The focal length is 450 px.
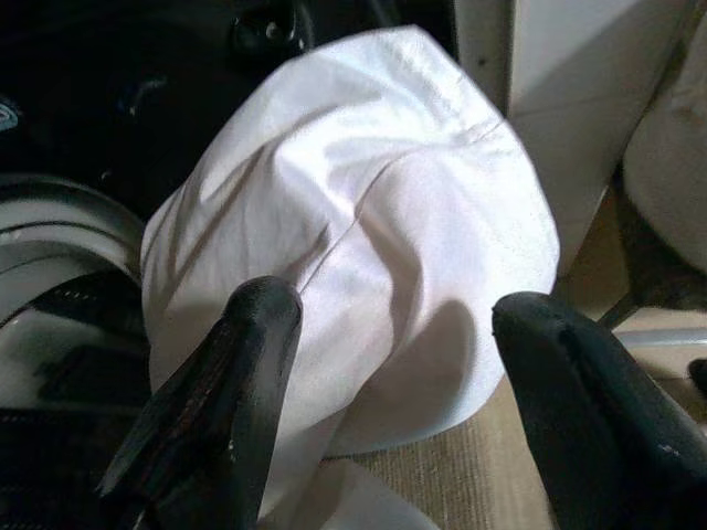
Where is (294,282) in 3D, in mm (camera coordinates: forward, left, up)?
(126, 17, -5)

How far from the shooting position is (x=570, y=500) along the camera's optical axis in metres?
0.072

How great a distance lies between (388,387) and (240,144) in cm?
10.7

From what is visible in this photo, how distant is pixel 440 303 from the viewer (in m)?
0.119

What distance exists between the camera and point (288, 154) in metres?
0.142

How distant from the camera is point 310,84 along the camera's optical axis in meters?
0.171

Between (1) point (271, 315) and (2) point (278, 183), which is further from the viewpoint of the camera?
(2) point (278, 183)

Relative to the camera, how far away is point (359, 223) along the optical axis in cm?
13.1

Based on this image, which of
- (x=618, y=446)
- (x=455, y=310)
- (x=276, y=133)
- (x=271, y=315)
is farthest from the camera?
(x=276, y=133)

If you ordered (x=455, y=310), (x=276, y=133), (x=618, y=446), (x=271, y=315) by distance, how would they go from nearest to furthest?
(x=618, y=446)
(x=271, y=315)
(x=455, y=310)
(x=276, y=133)

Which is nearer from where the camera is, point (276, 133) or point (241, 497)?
point (241, 497)

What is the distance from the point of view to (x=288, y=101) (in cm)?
17.0

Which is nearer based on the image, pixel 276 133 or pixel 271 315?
pixel 271 315

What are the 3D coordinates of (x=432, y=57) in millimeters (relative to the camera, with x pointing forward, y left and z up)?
(168, -28, 78)

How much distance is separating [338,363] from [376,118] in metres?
0.085

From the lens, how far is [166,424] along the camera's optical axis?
0.061 meters

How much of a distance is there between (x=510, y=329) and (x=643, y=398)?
0.108 feet

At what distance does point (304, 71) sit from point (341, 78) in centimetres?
1.5

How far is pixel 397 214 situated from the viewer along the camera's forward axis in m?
0.124

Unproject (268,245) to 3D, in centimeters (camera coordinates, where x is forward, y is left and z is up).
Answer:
(14.1, 2.8, 0.6)

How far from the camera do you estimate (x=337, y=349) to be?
0.397 feet

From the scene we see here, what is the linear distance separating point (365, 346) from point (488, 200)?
0.200ft

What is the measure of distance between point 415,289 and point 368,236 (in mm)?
22
